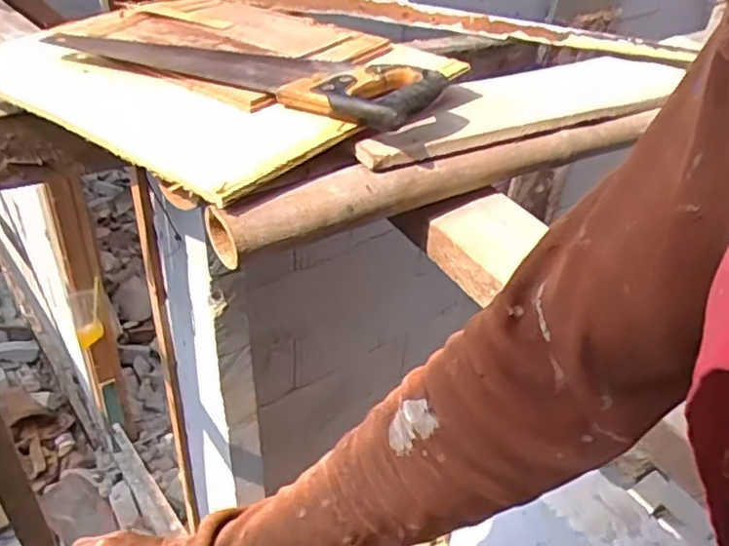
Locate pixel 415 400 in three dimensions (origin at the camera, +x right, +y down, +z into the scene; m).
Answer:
(0.027, 0.068, 0.353)

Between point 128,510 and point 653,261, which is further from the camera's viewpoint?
point 128,510

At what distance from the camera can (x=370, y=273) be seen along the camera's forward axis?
1.681 metres

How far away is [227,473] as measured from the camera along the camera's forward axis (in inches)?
58.97

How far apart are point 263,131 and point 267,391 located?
1016mm

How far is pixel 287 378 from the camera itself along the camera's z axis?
1.669m

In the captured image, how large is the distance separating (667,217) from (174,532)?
2458 millimetres

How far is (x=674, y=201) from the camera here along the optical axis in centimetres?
25.0

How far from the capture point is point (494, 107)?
0.924m

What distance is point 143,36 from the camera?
0.825 metres

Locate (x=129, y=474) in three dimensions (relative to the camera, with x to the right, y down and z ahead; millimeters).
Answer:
(-925, 792, 2605)

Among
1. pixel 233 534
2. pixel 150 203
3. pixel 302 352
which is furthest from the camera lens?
pixel 302 352

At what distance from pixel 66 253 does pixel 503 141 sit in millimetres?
1756

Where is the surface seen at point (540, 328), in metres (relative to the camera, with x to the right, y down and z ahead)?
(0.085, 0.027, 0.319)

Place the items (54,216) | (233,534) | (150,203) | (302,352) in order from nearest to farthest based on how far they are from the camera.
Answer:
(233,534) → (150,203) → (302,352) → (54,216)

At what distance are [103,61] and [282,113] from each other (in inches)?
9.73

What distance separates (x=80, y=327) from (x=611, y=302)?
2.264 meters

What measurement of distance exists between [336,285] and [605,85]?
81.0 centimetres

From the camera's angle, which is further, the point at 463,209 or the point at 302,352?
the point at 302,352

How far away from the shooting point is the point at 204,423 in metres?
1.499

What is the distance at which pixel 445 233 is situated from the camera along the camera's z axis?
0.702 metres

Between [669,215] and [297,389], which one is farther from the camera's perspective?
[297,389]

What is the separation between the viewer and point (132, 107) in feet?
2.498
